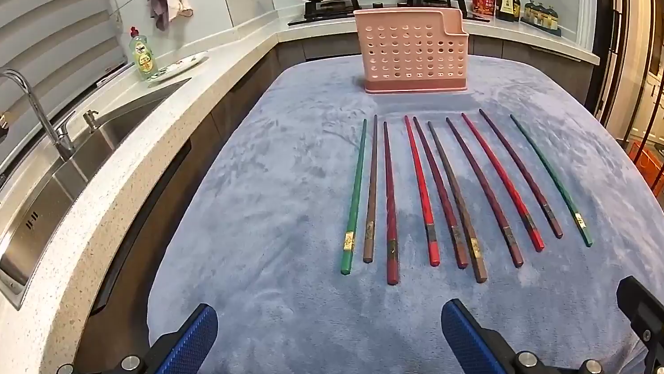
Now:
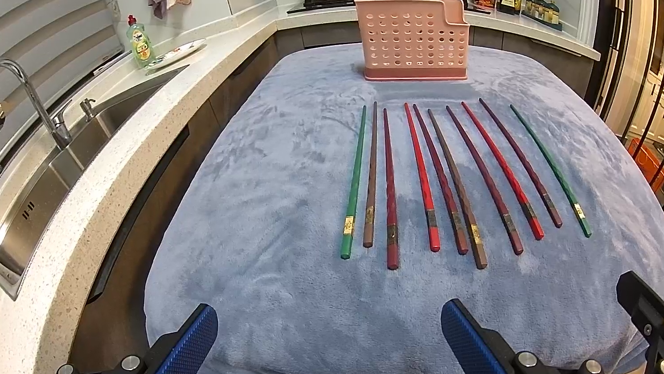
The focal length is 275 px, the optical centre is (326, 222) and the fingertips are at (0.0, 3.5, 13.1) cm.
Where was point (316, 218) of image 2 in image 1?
[316, 234]
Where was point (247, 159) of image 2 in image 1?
[248, 174]
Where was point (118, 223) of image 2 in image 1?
[121, 237]
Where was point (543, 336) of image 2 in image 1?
[543, 348]
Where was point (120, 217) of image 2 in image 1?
[123, 231]
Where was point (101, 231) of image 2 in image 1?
[104, 245]
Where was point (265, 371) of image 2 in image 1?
out of view
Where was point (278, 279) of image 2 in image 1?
[279, 295]
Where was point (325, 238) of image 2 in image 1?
[325, 254]
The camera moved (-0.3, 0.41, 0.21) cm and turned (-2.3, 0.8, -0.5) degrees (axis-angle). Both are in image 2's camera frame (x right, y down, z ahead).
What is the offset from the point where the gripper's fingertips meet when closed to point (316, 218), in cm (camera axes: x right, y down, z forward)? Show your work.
Match in image 1: (316, 234)
Lens distortion: small
Without the rotation = (316, 234) rotated by (2.3, -0.8, 0.5) degrees = (312, 223)
Disparity in y = 223 - 218 = 5 px, too small to triangulate
Depth by eye ≈ 24.9 cm
Right of the camera = (x - centre x) · depth / focal length = (316 - 326) · 24.9 / 275 = -0.9 cm
Down from the camera = (y - centre y) · depth / focal length = (218 - 222) · 24.9 / 275 = -0.4 cm
From the fingertips = (right, down, depth) - fingertips = (-0.9, -0.4, 24.9) - (0.0, 3.5, 13.1) = (-0.9, -3.9, 11.8) cm
Between the fingers? no
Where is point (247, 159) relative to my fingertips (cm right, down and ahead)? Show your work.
Match in image 1: (248, 174)
Lens distortion: small
Without the rotation = (248, 174) rotated by (2.3, -0.8, 0.5) degrees = (244, 162)
Disparity in x = 244 - 247 = -3 px, too small to triangulate
Depth by eye ≈ 32.5 cm
Right of the camera ≈ -9.9 cm
Down from the camera ≈ -7.8 cm
From the fingertips = (right, down, depth) - fingertips = (-9.9, -7.8, 32.5) - (0.0, 3.5, 13.1) = (-9.9, -11.3, 19.4) cm
Between the fingers? no
